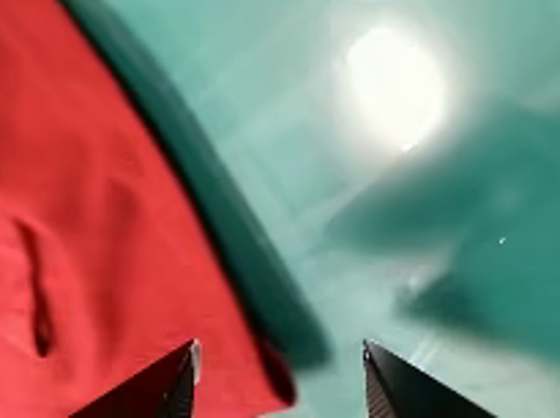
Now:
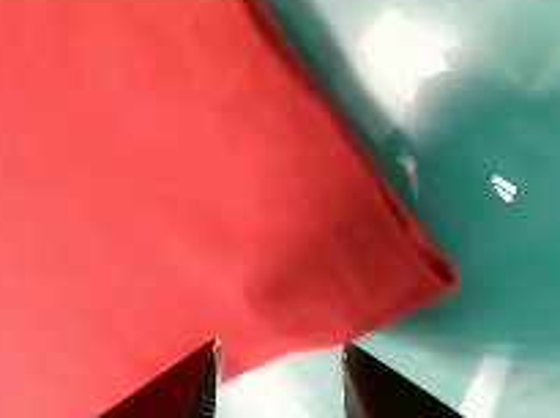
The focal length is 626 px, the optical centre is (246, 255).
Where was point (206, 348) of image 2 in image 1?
on the gripper
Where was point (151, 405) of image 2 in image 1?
on the gripper
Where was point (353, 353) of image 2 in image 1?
on the gripper
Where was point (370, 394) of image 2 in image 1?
on the gripper
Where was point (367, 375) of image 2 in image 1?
on the gripper
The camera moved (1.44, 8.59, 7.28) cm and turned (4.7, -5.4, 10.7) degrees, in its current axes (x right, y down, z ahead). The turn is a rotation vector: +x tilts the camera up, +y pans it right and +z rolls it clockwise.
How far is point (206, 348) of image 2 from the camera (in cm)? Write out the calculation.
In image 1: it moves with the camera, so can't triangulate
Depth ≈ 18.8 cm
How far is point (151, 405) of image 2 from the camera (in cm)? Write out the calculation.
In image 1: it moves with the camera, so can't triangulate
Depth ≈ 14.7 cm
